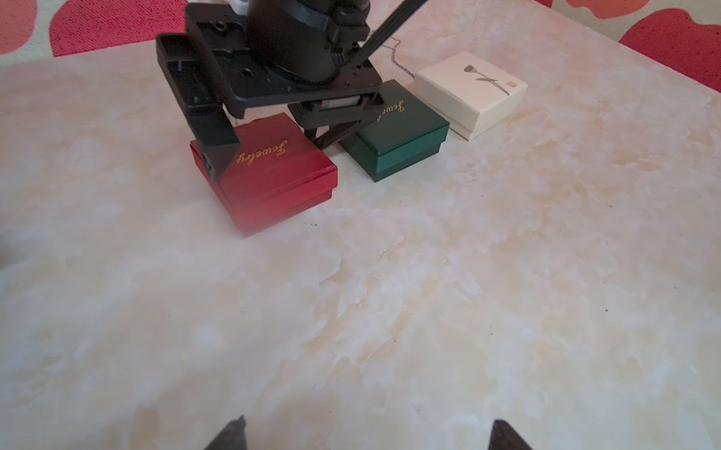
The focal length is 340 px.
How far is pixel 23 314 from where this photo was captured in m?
0.223

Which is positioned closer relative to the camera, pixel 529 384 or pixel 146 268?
pixel 529 384

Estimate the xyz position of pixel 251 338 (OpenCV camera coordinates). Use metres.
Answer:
(-0.070, 0.069, 0.221)

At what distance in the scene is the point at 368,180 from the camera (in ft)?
1.038

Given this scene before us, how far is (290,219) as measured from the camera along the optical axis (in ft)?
0.927

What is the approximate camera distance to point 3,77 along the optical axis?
380 mm

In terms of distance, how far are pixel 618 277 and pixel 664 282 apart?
1.45 inches

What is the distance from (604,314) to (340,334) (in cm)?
19.3

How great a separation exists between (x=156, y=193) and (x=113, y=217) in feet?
0.114

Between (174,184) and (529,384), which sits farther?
(174,184)

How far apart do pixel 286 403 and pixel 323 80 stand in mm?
174

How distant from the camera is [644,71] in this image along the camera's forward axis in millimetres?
489

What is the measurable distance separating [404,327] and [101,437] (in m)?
0.180

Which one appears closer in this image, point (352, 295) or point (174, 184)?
point (352, 295)

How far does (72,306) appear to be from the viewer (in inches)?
9.01

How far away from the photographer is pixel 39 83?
379mm

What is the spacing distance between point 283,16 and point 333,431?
20.2cm

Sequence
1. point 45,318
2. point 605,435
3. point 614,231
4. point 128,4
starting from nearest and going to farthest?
1. point 605,435
2. point 45,318
3. point 614,231
4. point 128,4

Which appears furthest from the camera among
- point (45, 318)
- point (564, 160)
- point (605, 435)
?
point (564, 160)

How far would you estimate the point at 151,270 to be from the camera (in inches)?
9.77

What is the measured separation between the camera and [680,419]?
0.202 meters

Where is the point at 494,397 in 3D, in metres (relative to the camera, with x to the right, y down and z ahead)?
(0.082, 0.099, 0.205)

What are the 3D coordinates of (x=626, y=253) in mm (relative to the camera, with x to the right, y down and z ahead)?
(221, 23, 280)
